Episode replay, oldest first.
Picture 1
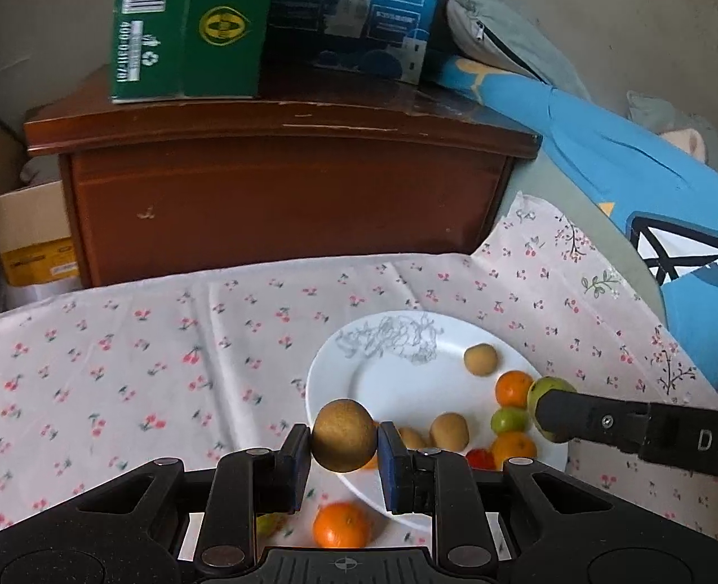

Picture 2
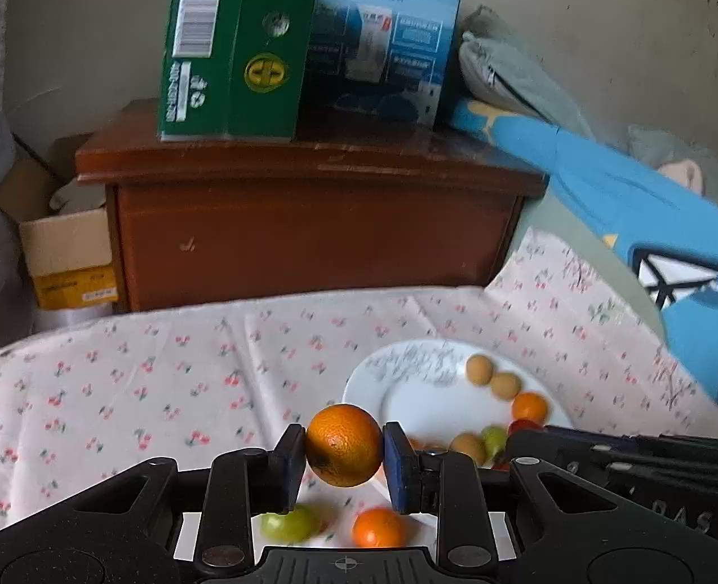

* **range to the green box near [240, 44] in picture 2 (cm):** 27.5
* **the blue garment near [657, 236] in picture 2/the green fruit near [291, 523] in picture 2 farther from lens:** blue garment
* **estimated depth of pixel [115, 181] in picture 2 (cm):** 29.2
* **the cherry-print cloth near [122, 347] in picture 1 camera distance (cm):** 29.2
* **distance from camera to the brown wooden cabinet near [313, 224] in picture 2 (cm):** 39.8
